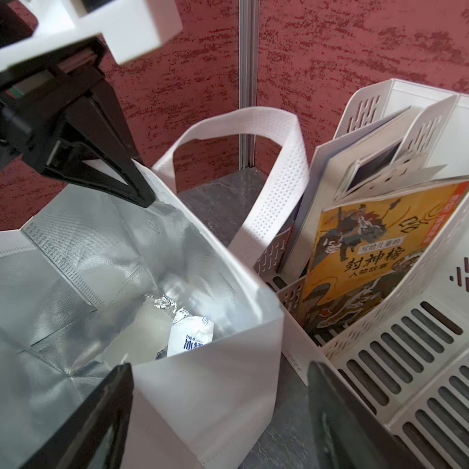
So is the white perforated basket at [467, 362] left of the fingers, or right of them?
right
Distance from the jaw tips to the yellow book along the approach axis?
around 18.3cm
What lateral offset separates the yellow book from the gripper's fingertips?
16.5cm to the right
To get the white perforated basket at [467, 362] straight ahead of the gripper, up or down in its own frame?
down
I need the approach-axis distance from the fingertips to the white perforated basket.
around 18.0cm
